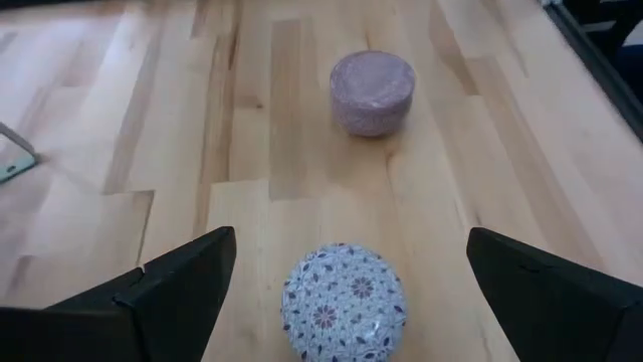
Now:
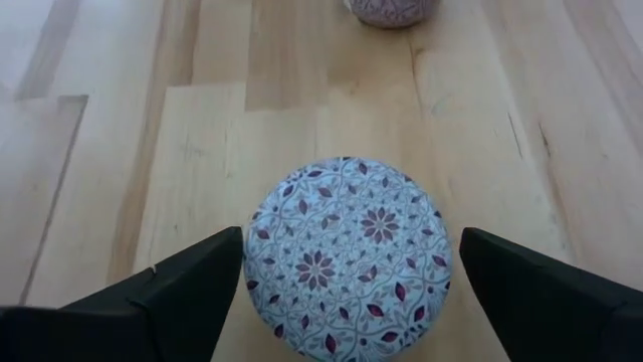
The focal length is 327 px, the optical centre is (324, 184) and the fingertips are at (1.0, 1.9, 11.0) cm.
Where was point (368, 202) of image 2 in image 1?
[354, 273]
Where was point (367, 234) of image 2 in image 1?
[355, 294]
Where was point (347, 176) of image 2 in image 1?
[341, 257]
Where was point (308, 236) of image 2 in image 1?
[319, 296]
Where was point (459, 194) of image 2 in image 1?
[419, 261]
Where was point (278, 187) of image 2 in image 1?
[300, 264]
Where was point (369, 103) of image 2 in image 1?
[357, 194]
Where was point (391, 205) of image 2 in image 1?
[368, 275]
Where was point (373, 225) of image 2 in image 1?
[358, 288]
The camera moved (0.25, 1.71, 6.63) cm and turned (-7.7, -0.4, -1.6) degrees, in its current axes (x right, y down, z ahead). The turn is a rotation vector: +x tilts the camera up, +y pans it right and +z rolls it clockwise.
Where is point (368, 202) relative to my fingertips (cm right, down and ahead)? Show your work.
In image 1: (354, 273)
Lens distortion: small
Without the rotation = (354, 273) rotated by (7.7, 0.4, 1.6) degrees = (354, 228)
Shift in y = 228 − 202 = 26 px
Pixels from centre = 228 − 184 = 44 px
Depth = (focal length × move down − pixels from centre × move ahead) / shift = (327 × 1.71 − 44 × 6.63) / 26 = (559.17 − 291.72) / 26 = 267.45 / 26 = 10.3 cm
Right of the camera = (x − centre x) × depth / focal length = (368 − 324) × 10.3 / 327 = 1.4 cm
Down from the camera = (y − centre y) × depth / focal length = (202 − 184) × 10.3 / 327 = 0.6 cm
Offset = (right, down, depth) − fingertips = (1.4, 0.6, 10.3) − (1.0, 1.9, 11.0) = (0.4, -1.3, -0.7) cm
If I closed now, would that point be between the fingertips? maybe
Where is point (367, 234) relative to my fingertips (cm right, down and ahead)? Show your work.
In image 1: (355, 294)
Lens distortion: small
Without the rotation = (355, 294) rotated by (7.7, 0.4, 1.6) degrees = (354, 248)
Shift in y = 248 − 234 = 14 px
Pixels from centre = 248 − 184 = 64 px
Depth = (focal length × move down − pixels from centre × move ahead) / shift = (327 × 1.71 − 64 × 6.63) / 14 = (559.17 − 424.32) / 14 = 134.85 / 14 = 9.6 cm
Right of the camera = (x − centre x) × depth / focal length = (367 − 324) × 9.6 / 327 = 1.3 cm
Down from the camera = (y − centre y) × depth / focal length = (234 − 184) × 9.6 / 327 = 1.5 cm
Offset = (right, down, depth) − fingertips = (1.3, 1.5, 9.6) − (1.0, 1.9, 11.0) = (0.3, -0.4, -1.4) cm
If I closed now, would that point be between the fingertips? yes
